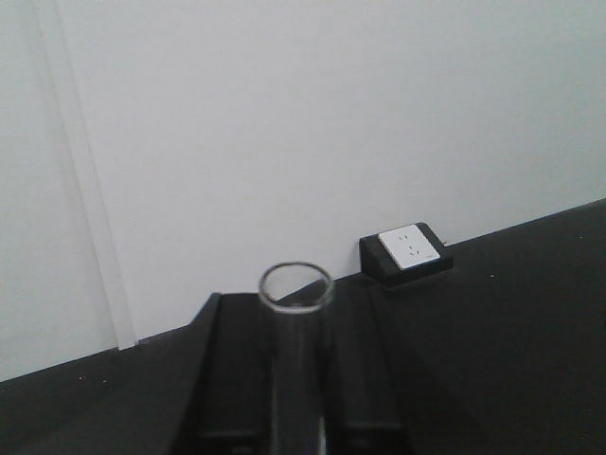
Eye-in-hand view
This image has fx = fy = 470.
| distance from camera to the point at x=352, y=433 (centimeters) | 7.7 |
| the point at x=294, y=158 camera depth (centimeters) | 78.4 |
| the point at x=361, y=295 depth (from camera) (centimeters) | 11.2 |
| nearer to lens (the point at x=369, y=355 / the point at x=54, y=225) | point at x=369, y=355 |
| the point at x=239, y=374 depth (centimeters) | 9.1 |
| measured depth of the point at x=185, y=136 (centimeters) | 70.3 |
